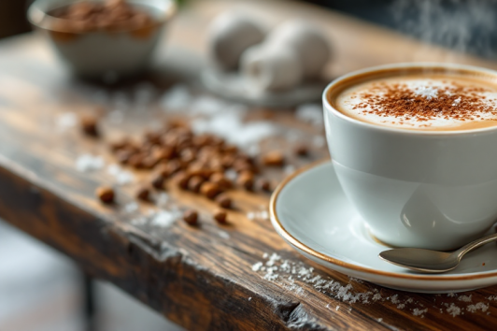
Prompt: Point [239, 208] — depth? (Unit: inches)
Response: 24.3

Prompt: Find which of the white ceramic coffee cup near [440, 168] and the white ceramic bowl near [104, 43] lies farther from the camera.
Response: white ceramic bowl

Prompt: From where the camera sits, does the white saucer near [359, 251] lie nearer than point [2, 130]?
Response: yes

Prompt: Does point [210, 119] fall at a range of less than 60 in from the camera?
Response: yes

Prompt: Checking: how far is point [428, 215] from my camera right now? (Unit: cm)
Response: 54.1

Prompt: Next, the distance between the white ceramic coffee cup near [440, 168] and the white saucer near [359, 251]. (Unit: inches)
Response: 2.5

